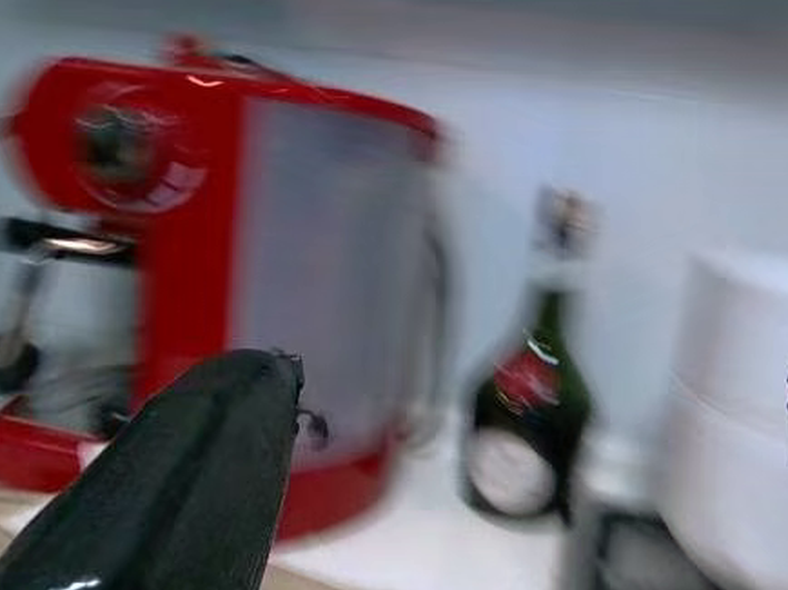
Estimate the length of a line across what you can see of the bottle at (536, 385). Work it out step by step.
Real size ≈ 23.3 cm
Edges: (508, 517), (577, 195)
Size in pixels = √((577 - 508)² + (517 - 195)²) = 329 px
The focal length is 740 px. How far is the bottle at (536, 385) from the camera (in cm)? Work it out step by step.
Depth = focal length × real size / size in pixels = 740 × 23.3 / 329 = 52.4 cm
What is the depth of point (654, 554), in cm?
48.5
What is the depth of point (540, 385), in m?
0.517
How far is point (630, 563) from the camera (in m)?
0.468
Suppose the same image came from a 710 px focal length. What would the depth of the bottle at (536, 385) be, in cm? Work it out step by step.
Depth = focal length × real size / size in pixels = 710 × 23.3 / 329 = 50.3 cm
